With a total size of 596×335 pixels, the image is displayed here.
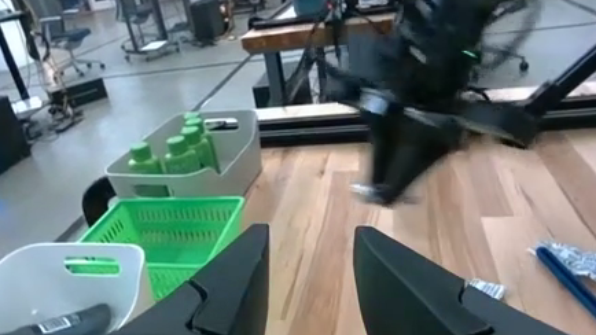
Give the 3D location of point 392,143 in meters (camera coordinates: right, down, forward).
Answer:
(0.078, -0.020, 0.376)

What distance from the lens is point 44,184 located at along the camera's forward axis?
291.4 centimetres

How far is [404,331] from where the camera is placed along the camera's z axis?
0.255 feet

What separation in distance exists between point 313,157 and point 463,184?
21.5 centimetres

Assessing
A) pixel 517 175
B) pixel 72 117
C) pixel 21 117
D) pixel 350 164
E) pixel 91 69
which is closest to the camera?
pixel 517 175

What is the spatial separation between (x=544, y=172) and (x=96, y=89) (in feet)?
15.110

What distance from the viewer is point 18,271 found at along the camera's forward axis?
1.228 ft

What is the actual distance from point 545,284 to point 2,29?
172.67 inches

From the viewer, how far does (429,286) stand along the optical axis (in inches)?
2.92

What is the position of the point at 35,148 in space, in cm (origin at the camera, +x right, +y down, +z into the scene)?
(-217.8, -15.4, 355.5)

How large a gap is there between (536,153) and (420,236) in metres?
0.229

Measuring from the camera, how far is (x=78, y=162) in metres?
3.157

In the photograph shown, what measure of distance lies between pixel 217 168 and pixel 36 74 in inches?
173.90

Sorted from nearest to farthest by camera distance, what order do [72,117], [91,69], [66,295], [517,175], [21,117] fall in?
[66,295]
[517,175]
[21,117]
[72,117]
[91,69]

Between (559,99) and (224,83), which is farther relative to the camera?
(224,83)

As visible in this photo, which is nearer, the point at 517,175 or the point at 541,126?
the point at 517,175

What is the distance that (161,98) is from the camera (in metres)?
4.107

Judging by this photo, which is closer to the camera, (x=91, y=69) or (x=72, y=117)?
(x=72, y=117)

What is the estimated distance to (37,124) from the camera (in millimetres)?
3967

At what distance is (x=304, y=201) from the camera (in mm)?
552

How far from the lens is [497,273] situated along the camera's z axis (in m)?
0.395

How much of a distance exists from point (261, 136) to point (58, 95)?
4.086 m

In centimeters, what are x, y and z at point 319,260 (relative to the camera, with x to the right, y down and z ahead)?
(2.1, 9.3, 44.6)
